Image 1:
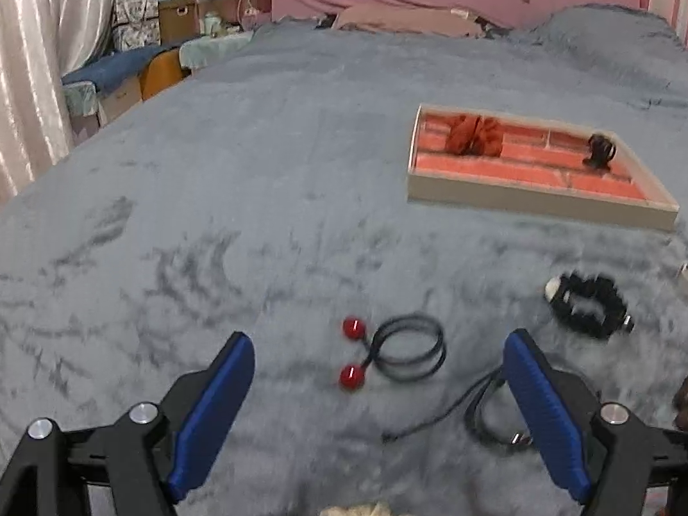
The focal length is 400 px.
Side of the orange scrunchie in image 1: right.
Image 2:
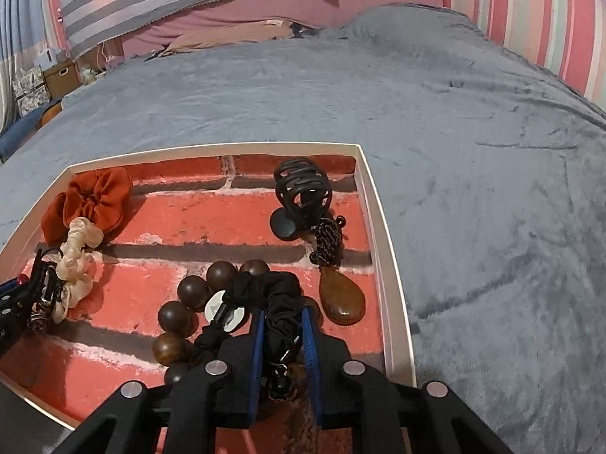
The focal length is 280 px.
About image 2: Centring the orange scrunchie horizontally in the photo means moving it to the right.
